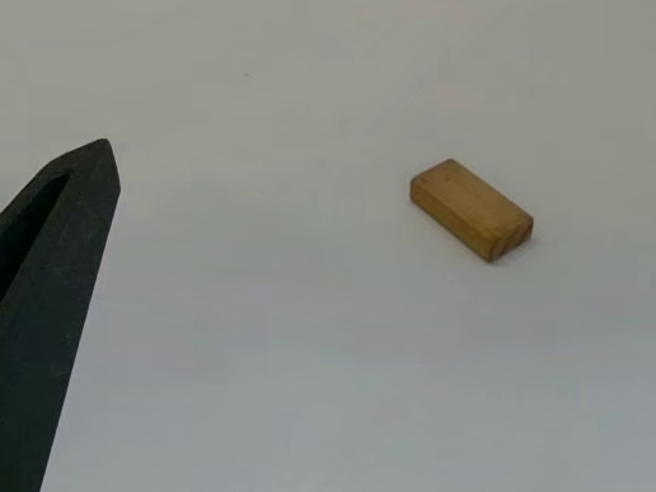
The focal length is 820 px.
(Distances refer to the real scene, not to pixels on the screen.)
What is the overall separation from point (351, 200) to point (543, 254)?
3.96 inches

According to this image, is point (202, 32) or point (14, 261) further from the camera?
point (202, 32)

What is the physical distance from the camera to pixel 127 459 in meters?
0.315

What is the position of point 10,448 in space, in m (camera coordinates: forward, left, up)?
(0.085, 0.032, -0.020)

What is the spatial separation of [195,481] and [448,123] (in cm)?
25.6

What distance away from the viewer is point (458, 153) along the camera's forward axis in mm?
450

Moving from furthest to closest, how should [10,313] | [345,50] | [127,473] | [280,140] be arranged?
[345,50] > [280,140] > [127,473] > [10,313]

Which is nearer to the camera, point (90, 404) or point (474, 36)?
point (90, 404)

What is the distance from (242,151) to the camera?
455mm

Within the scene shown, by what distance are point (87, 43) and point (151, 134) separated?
0.407 ft

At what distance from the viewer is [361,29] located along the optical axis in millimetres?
556

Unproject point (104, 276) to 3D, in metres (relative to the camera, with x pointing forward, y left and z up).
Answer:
(0.384, 0.103, -0.014)

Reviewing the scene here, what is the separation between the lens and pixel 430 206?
15.97 inches

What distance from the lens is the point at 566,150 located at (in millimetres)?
450

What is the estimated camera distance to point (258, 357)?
0.349 meters

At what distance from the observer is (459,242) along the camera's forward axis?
39.6 cm

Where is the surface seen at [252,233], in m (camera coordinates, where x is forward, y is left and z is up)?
(0.405, 0.037, 0.007)

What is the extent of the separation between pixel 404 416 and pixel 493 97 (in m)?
0.239

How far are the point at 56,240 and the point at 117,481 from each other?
0.230 metres

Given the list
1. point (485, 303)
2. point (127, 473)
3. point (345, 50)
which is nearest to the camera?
point (127, 473)

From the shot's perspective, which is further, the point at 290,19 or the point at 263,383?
the point at 290,19

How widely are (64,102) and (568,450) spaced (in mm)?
353

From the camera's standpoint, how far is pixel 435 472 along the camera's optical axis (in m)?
0.306
